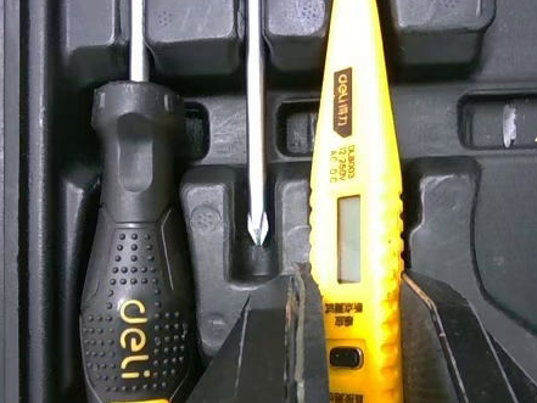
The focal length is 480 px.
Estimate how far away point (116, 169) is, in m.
0.102
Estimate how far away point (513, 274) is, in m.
0.107
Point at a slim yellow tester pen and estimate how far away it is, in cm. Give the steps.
Pixel: (354, 154)
Edge pixels: (311, 227), (404, 225)
Apparent size = √((404 − 311)² + (227 − 225)²) = 93 px
True size ≈ 1.8 cm
Depth = focal length × true size / apparent size = 480 × 1.8 / 93 = 9.3 cm
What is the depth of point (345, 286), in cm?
9.3
